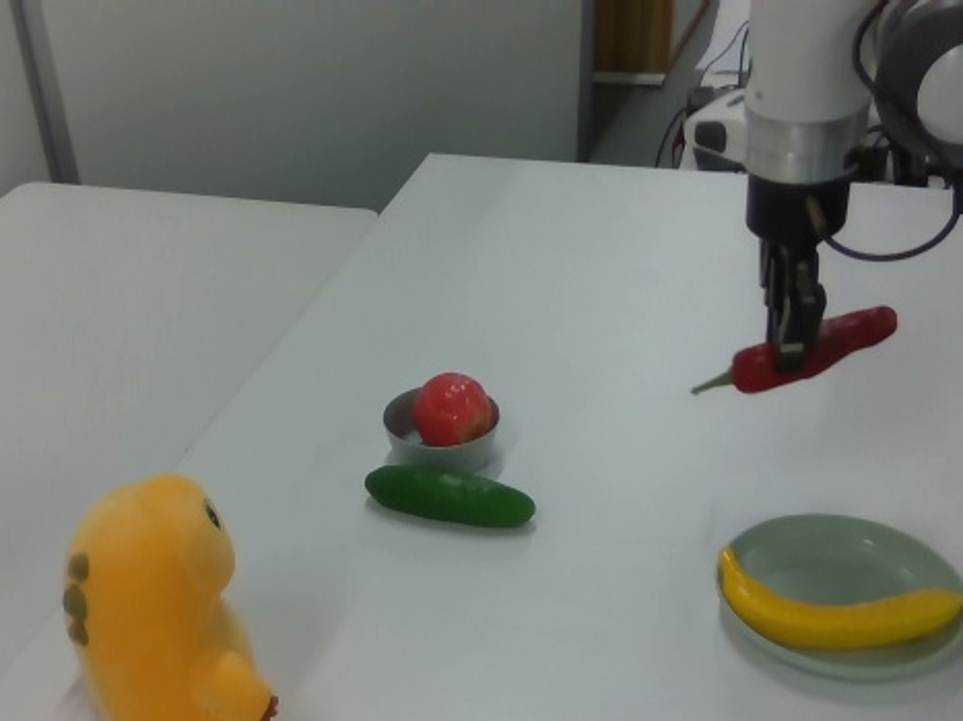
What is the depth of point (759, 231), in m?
0.968
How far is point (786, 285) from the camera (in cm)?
98.5
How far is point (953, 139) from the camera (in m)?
0.789
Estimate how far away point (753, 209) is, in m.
0.965
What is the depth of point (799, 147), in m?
0.900
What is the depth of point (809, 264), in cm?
96.5
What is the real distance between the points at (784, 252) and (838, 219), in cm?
4.5
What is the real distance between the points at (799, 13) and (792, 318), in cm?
23.1
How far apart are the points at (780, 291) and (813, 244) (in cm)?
5.5
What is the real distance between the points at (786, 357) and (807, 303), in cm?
8.2
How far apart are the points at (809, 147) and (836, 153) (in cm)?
2.2
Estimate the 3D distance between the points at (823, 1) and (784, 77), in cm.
5.7
